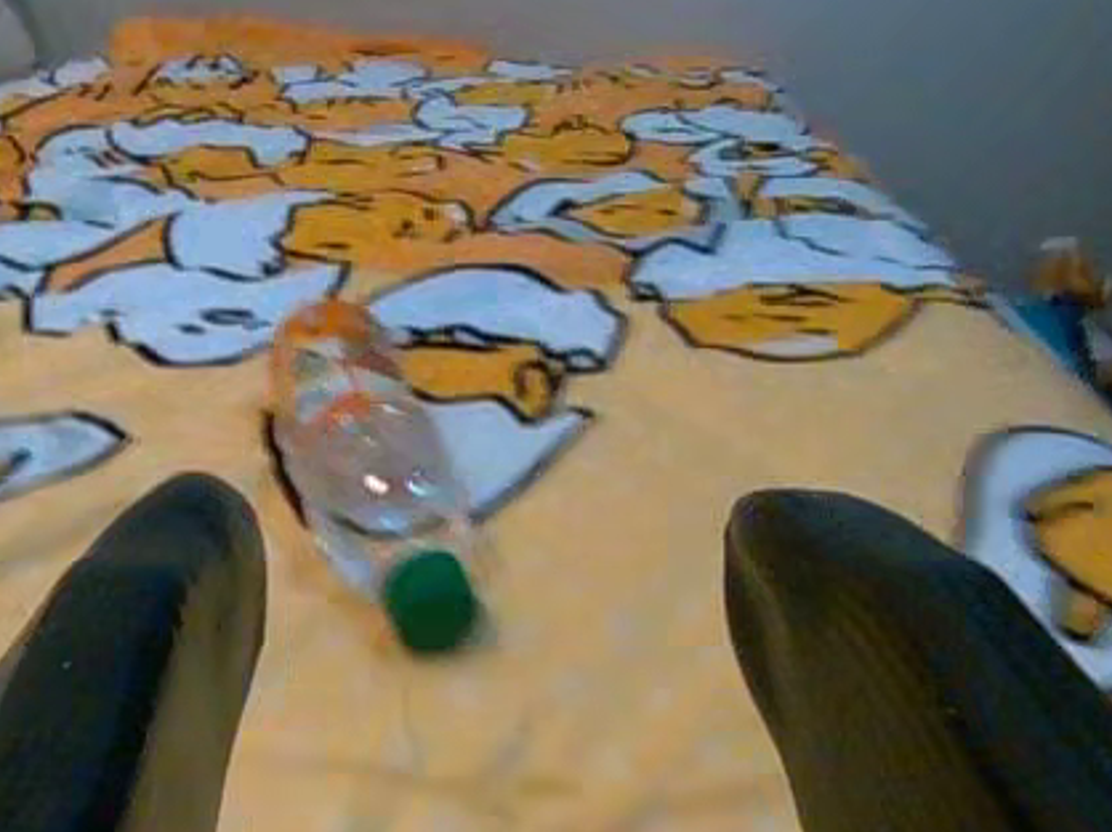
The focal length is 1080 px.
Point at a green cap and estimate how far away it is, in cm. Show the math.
Location: (426, 591)
Edge pixels: (410, 560), (454, 648)
Size in the image = √((454 - 410)² + (648 - 560)²) = 98 px
Physical size ≈ 3.1 cm
Distance from the camera = focal length · physical size / size in the image = 1080 · 3.1 / 98 = 34.2 cm
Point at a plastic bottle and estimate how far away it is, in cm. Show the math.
Location: (368, 466)
Edge pixels: (304, 509), (445, 451)
Size in the image = √((445 - 304)² + (509 - 451)²) = 152 px
Physical size ≈ 5.7 cm
Distance from the camera = focal length · physical size / size in the image = 1080 · 5.7 / 152 = 40.5 cm
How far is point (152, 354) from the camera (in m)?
0.525
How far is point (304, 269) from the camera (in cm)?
65.0
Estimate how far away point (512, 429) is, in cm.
45.6
